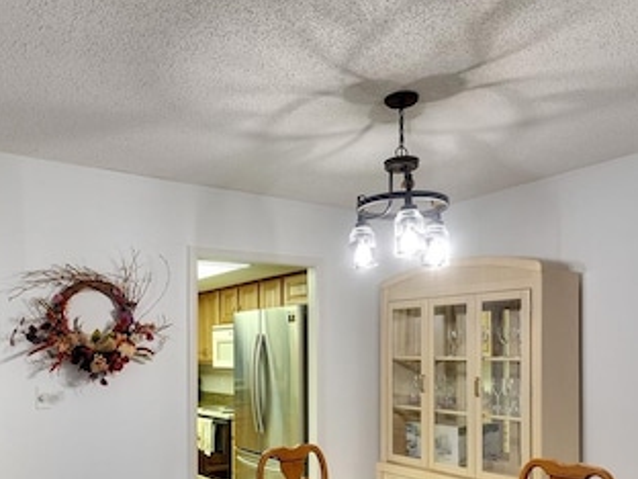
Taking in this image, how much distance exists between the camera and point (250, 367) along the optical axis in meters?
4.74

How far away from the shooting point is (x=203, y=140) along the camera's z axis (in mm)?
2849

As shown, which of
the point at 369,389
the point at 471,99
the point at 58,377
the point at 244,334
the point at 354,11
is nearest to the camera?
the point at 354,11

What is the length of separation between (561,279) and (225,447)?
3.22 m

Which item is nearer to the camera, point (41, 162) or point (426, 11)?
point (426, 11)

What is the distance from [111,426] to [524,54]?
250cm

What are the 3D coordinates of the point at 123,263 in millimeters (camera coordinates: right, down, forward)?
(-1039, 131, 3249)

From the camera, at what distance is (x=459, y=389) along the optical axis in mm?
3485

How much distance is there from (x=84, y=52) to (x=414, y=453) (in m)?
2.85

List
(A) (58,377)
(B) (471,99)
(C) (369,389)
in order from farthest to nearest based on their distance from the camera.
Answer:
(C) (369,389) → (A) (58,377) → (B) (471,99)

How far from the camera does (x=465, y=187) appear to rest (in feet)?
12.5

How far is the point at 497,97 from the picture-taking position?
8.11ft

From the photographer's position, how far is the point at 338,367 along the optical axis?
4036mm

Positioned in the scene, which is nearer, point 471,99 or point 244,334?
point 471,99

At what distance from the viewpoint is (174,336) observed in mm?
3363

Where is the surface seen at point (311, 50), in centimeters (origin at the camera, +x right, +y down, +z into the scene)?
(-3, -58, 205)

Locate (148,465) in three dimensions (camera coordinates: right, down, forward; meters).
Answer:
(-0.91, 1.21, 3.17)

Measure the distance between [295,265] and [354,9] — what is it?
230cm

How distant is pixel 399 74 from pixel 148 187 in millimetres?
1703

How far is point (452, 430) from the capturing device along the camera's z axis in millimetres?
3482

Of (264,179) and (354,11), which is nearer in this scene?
(354,11)

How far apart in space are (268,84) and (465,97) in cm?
74

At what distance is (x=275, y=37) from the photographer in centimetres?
197
